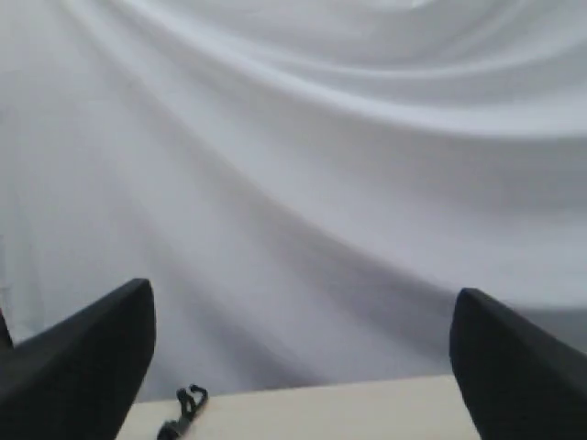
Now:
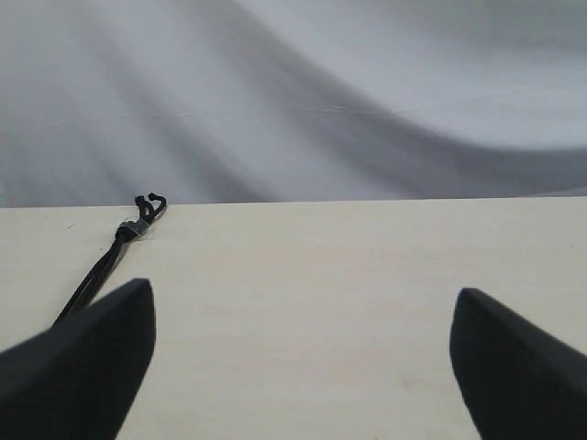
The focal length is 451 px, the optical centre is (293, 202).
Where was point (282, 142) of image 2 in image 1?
[320, 318]
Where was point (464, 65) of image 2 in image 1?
[485, 233]
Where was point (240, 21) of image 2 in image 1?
[273, 212]
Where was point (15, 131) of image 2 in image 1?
hidden
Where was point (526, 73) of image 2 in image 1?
[548, 236]
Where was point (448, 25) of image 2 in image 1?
[462, 199]
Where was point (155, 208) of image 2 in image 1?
[197, 402]
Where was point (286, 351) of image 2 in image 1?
out of view
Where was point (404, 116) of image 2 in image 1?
[437, 284]
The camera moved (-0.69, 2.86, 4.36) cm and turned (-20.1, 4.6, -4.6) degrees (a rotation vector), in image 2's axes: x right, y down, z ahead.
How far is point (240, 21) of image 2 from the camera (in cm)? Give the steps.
Match in image 1: (273, 212)
Lens distortion: small
Without the rotation = (273, 212) rotated by (20.1, -4.6, 4.6) degrees = (240, 44)
Parallax in y = 44 - 21 = 23 px
Pixels from centre = 44 - 202 = -158 px
Depth = (focal length × move down - pixels from centre × move ahead) / parallax = (451 × 2.86 - (-158) × 4.36) / 23 = (1289.86 - (-688.88)) / 23 = 1978.74 / 23 = 86.0 cm
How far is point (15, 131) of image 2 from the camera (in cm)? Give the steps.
Match in image 1: hidden, so can't triangulate
Depth by eye ≈ 105.3 cm
